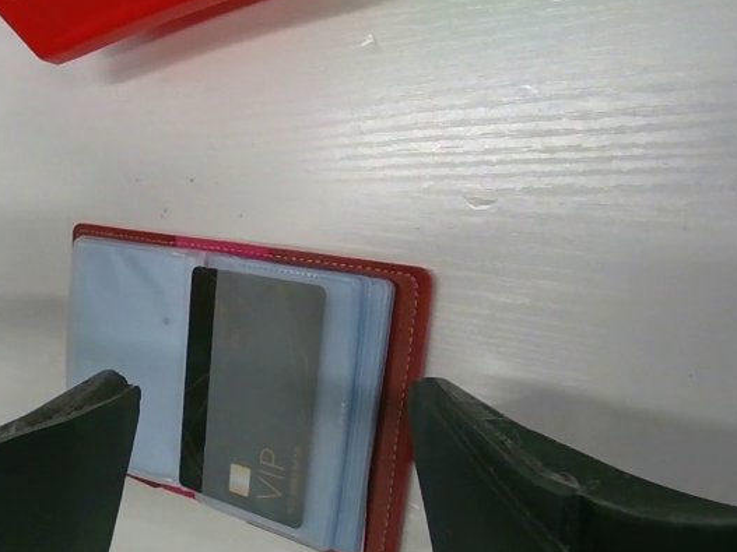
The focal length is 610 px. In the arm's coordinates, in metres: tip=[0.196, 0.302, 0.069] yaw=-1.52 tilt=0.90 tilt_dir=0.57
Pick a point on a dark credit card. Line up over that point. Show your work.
Dark credit card: at (253, 334)
Spot straight below the gripper: (359, 357)
Error right in the image ~ -0.041 m
Error up in the image ~ 0.004 m
Image right, in the arm's axes = (cos(yaw), sin(yaw)) = (cos(-1.52), sin(-1.52)) = (0.051, -0.999)
Image up, in the arm's axes = (-sin(yaw), cos(yaw)) = (0.999, 0.051)
Move = error right * image right + error up * image up = -0.041 * (0.051, -0.999) + 0.004 * (0.999, 0.051) = (0.002, 0.041) m
New position = tip + move = (0.196, 0.302) + (0.002, 0.041) = (0.198, 0.343) m
Distance to move = sqrt(0.002**2 + 0.041**2) = 0.041 m
Lined up to begin with (within 0.02 m)? 0.041 >= 0.02, so no
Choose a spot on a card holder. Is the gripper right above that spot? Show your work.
Card holder: at (278, 288)
Spot straight below the gripper: (359, 357)
Error right in the image ~ -0.030 m
Error up in the image ~ 0.021 m
Image right, in the arm's axes = (cos(yaw), sin(yaw)) = (cos(-1.52), sin(-1.52)) = (0.051, -0.999)
Image up, in the arm's axes = (-sin(yaw), cos(yaw)) = (0.999, 0.051)
Move = error right * image right + error up * image up = -0.030 * (0.051, -0.999) + 0.021 * (0.999, 0.051) = (0.019, 0.031) m
New position = tip + move = (0.196, 0.302) + (0.019, 0.031) = (0.215, 0.333) m
Distance to move = sqrt(0.019**2 + 0.031**2) = 0.036 m
Lined up (within 0.02 m)? 0.036 >= 0.02, so no
